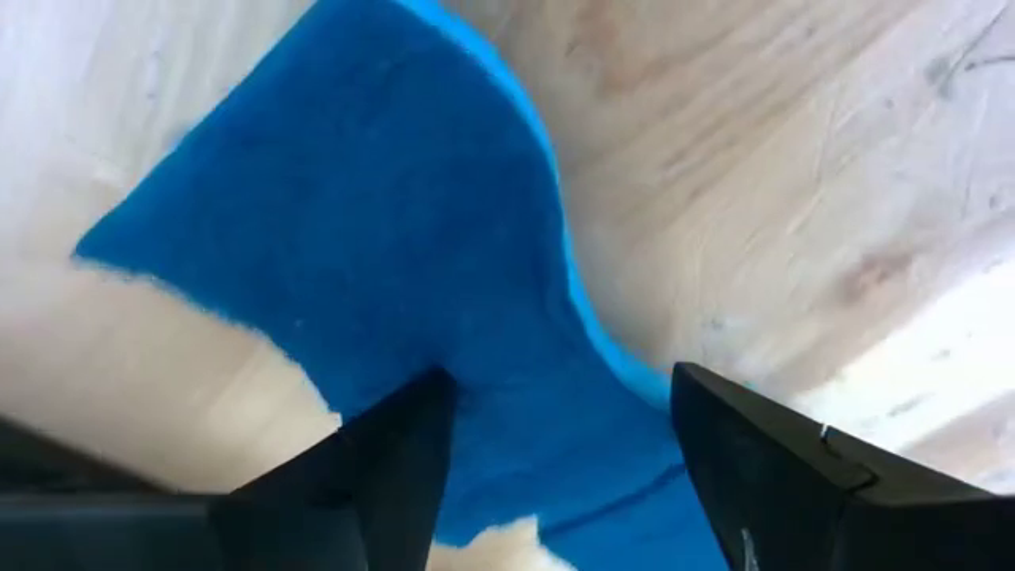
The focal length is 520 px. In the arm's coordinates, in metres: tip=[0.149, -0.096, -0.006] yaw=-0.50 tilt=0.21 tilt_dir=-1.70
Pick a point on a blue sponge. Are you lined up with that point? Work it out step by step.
Blue sponge: pixel (398, 302)
Spot straight below the gripper: (556, 367)
Offset right in the image ≈ -0.033 m
Offset up in the image ≈ 0.016 m
Image right, in the arm's axes = (cos(yaw), sin(yaw)) = (cos(-0.50), sin(-0.50)) = (0.878, -0.479)
Image up, in the arm's axes = (-sin(yaw), cos(yaw)) = (0.479, 0.878)
Move = offset right · image right + offset up · image up = -0.033 · (0.878, -0.479) + 0.016 · (0.479, 0.878) = (-0.021, 0.030) m
Goal = tip + move = (0.149, -0.096) + (-0.021, 0.030) = (0.128, -0.066) m
Distance to move = √((-0.021)² + 0.030²) = 0.037 m
Lined up (within 0.02 m)? 0.037 ≥ 0.02, so no
